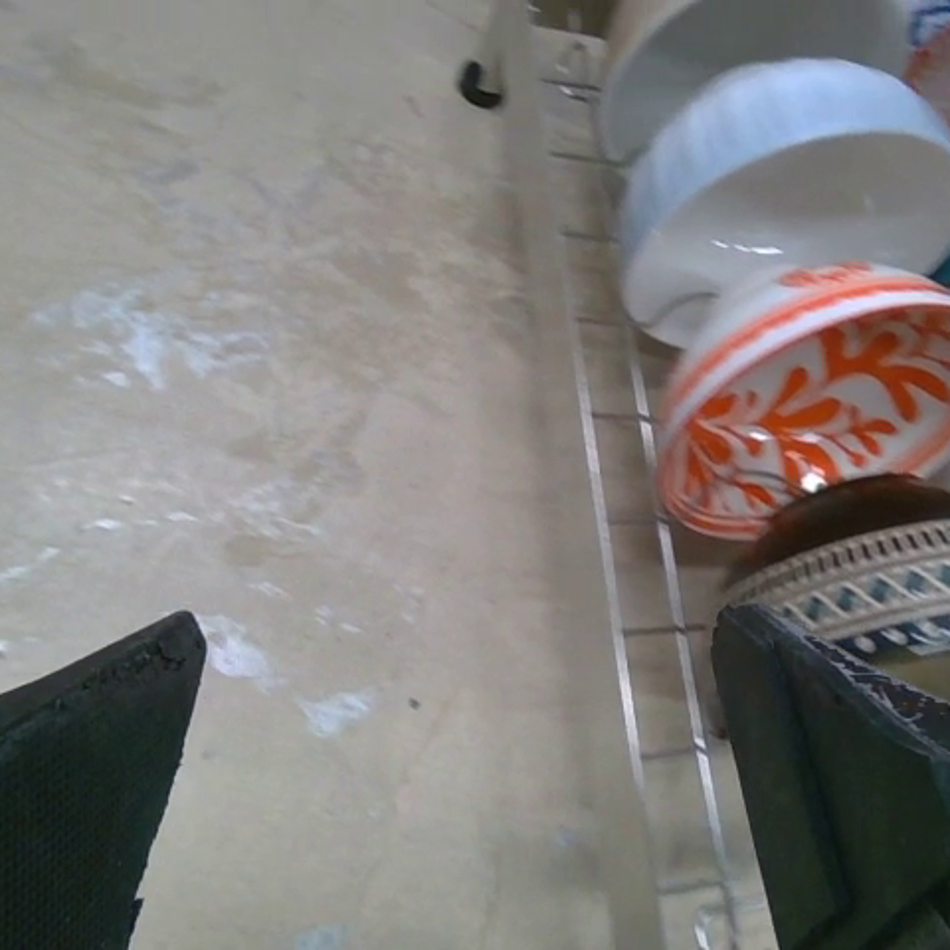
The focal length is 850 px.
The bowl at [804, 173] within 300 mm of the fingers' ends? Format: JSON
=> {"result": true}
